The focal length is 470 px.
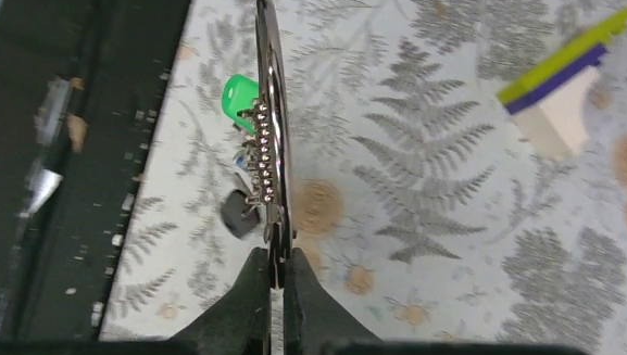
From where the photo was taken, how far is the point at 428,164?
0.332 metres

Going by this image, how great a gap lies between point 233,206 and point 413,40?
6.84 inches

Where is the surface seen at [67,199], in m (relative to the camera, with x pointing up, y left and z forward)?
(-0.014, 0.160, 0.293)

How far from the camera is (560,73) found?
0.320m

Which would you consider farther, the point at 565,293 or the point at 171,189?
the point at 565,293

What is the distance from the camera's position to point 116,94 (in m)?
0.308

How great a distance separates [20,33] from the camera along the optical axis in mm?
302

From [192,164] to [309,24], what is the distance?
0.418 ft

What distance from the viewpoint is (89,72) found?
308 mm

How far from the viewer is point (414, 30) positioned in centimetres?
34.5

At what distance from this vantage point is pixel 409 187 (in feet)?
1.076

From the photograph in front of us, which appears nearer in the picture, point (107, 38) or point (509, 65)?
point (107, 38)

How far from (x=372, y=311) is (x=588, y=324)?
6.02 inches

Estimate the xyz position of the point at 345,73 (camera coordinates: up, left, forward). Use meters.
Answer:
(0.072, -0.021, 0.333)

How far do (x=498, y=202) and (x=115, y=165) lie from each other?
26.2cm

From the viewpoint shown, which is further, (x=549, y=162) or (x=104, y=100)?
(x=549, y=162)

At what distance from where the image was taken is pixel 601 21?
0.367 metres

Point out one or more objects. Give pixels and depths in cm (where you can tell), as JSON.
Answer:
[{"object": "short bead chain", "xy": [259, 152]}, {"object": "black key", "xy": [239, 215], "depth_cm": 30.7}, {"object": "green key", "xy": [239, 100]}, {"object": "keyring", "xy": [270, 76]}]
